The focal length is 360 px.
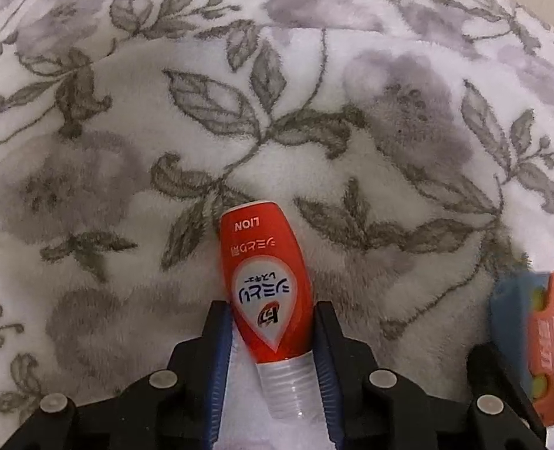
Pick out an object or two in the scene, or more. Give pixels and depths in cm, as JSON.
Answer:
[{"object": "flowered blanket", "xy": [93, 146], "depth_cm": 13.8}, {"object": "small orange bottle", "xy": [263, 287], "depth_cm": 11.0}]

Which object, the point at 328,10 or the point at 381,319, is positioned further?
the point at 328,10

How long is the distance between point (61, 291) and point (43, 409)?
6.7 centimetres

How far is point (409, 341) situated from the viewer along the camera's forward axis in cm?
12.7

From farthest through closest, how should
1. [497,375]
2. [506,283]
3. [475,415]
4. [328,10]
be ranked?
[328,10], [506,283], [497,375], [475,415]

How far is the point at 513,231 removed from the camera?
14.6 cm

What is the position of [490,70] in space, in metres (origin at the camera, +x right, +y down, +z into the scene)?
(0.129, -0.092, 0.175)

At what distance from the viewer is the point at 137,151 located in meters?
0.139

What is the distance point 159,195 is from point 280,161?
0.050m

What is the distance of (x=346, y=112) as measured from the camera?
0.506 ft

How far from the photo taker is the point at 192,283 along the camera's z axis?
0.412ft

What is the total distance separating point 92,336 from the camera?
11.6cm

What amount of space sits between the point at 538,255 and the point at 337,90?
0.420 ft

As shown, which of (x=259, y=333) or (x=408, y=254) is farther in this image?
(x=408, y=254)

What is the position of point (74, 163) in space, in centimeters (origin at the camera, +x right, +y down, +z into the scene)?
(-8.6, -2.6, 13.5)

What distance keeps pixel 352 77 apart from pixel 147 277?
0.128m

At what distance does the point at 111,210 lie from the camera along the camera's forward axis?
0.428 feet

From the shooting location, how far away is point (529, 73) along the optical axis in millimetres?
183
